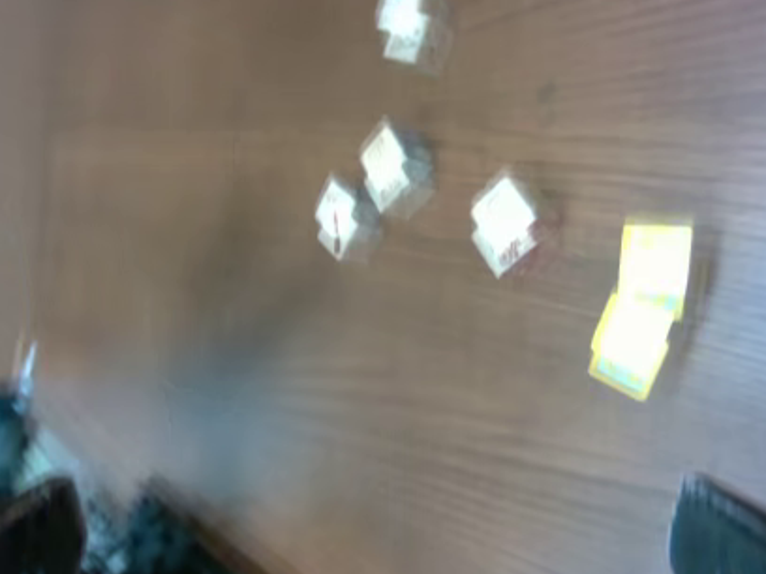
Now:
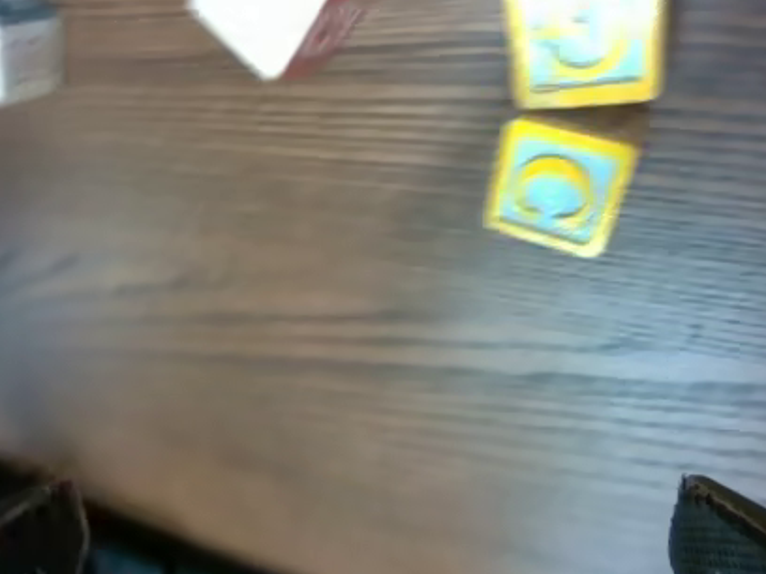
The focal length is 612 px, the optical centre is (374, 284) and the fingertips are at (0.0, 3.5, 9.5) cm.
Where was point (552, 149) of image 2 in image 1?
[629, 328]
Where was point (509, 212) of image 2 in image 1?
[602, 367]
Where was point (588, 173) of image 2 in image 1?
[645, 351]
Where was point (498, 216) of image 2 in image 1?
[596, 368]
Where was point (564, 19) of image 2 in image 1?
[644, 261]
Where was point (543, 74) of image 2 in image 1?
[631, 288]
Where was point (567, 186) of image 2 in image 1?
[634, 351]
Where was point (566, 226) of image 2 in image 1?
[630, 374]
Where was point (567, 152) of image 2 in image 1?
[638, 337]
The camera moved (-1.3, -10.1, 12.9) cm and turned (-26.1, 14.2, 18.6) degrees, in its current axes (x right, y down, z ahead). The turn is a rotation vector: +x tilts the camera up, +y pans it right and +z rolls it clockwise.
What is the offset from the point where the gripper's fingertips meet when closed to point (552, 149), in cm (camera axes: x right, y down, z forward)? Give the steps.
In image 1: (629, 328)
Lens distortion: small
With the camera's turn undone = (629, 328) rotated by (26.1, -14.2, -18.6) degrees = (435, -17)
Parallax in y = -17 - 149 = -166 px
Pixels from centre = -17 - 284 = -301 px
Depth = (focal length × move down - pixels from centre × move ahead) / parallax = (612 × (-10.1) - (-301) × 12.9) / (-166) = (-6181.2 - (-3882.9)) / (-166) = -2298.3 / (-166) = 13.8 cm
Right of the camera = (x - centre x) × depth / focal length = (552 - 374) × 13.8 / 612 = 4.0 cm
Down from the camera = (y - centre y) × depth / focal length = (149 - 284) × 13.8 / 612 = -3.0 cm
Offset = (right, down, depth) - fingertips = (4.0, -3.0, 13.8) - (0.0, 3.5, 9.5) = (4.0, -6.5, 4.3) cm
Between the fingers? no
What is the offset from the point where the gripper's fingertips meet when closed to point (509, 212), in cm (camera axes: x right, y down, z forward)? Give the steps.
In image 1: (602, 367)
Lens distortion: small
With the camera's turn undone = (602, 367) rotated by (26.1, -14.2, -18.6) degrees = (418, 33)
Parallax in y = 33 - 212 = -179 px
Pixels from centre = 33 - 284 = -251 px
Depth = (focal length × move down - pixels from centre × move ahead) / parallax = (612 × (-10.1) - (-251) × 12.9) / (-179) = (-6181.2 - (-3237.9)) / (-179) = -2943.3 / (-179) = 16.4 cm
Right of the camera = (x - centre x) × depth / focal length = (509 - 374) × 16.4 / 612 = 3.6 cm
Down from the camera = (y - centre y) × depth / focal length = (212 - 284) × 16.4 / 612 = -1.9 cm
Offset = (right, down, depth) - fingertips = (3.6, -1.9, 16.4) - (0.0, 3.5, 9.5) = (3.6, -5.4, 6.9) cm
Between the fingers? no
